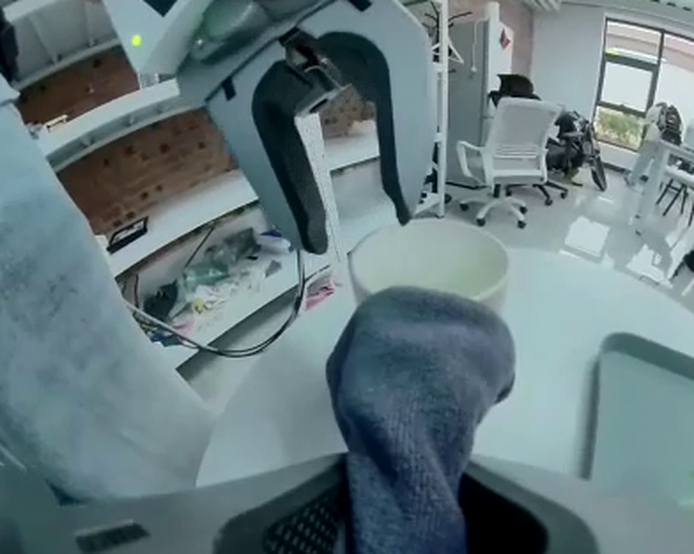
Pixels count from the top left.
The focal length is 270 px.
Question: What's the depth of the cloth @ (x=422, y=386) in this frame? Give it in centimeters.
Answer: 8.7 cm

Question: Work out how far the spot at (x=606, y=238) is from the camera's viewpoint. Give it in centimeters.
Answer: 142.9 cm

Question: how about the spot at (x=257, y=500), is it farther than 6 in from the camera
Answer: nope

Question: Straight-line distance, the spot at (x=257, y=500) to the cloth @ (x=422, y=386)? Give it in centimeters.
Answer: 6.4 cm

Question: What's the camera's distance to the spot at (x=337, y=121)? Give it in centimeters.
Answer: 178.3 cm

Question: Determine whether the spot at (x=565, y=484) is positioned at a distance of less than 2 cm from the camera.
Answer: nope

